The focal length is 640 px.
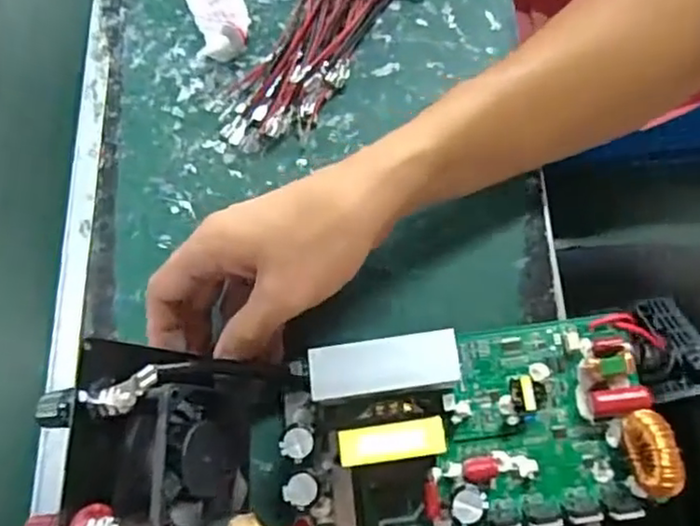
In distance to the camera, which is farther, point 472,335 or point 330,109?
point 330,109

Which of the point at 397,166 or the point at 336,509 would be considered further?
the point at 336,509

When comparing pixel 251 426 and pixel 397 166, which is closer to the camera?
pixel 397 166

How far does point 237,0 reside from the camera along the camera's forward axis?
41.7 cm

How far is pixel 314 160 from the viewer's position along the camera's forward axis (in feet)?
1.282

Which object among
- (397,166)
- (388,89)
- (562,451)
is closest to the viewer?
(397,166)

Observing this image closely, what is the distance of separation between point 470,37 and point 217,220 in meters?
0.215

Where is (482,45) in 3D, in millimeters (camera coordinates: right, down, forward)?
(87, -144, 403)

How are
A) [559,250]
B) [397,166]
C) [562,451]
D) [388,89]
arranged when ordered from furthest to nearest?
[559,250] > [388,89] > [562,451] > [397,166]

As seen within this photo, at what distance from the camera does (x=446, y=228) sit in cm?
37.6

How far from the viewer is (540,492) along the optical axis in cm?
33.4

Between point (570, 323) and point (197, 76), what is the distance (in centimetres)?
27.6

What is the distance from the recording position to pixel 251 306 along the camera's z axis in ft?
1.004

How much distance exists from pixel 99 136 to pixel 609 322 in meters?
0.326

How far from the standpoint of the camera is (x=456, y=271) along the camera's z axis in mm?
371

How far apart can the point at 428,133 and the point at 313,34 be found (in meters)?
0.147

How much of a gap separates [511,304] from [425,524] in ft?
0.399

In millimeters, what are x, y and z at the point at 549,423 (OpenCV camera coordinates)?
(105, 82, 342)

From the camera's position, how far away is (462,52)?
1.321 ft

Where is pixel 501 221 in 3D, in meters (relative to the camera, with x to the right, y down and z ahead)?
(0.090, -0.026, 0.374)

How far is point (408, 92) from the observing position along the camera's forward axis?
39.6 cm

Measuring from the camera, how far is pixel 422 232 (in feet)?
1.232

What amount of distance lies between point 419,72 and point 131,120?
7.33 inches
